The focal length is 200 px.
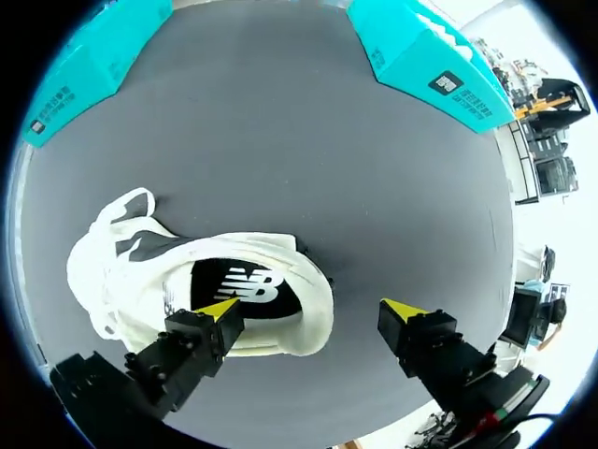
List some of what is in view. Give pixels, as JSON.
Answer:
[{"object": "black insole", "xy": [245, 289]}, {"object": "shoe", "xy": [122, 271]}]

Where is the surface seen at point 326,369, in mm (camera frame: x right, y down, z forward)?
(19, 179, 206)

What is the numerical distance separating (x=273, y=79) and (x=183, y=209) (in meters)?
0.194

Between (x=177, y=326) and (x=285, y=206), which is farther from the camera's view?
(x=285, y=206)

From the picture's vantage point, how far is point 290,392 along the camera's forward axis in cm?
19.2

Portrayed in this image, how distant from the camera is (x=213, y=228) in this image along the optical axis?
17.8cm

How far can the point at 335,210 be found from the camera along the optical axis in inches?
8.40

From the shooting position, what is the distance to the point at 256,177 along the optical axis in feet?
0.625

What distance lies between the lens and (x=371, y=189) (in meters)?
0.227

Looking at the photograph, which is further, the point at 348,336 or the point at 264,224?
the point at 348,336

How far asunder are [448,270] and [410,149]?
0.683 ft

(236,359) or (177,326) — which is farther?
(236,359)

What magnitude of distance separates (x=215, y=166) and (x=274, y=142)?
68 mm

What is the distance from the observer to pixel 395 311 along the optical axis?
0.293 feet

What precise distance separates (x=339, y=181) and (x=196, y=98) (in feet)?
0.681

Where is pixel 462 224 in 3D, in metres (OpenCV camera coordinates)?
(0.278, -0.012, 0.284)

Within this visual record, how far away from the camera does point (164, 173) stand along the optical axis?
0.532 feet

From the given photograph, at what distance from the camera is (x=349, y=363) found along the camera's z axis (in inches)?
8.46
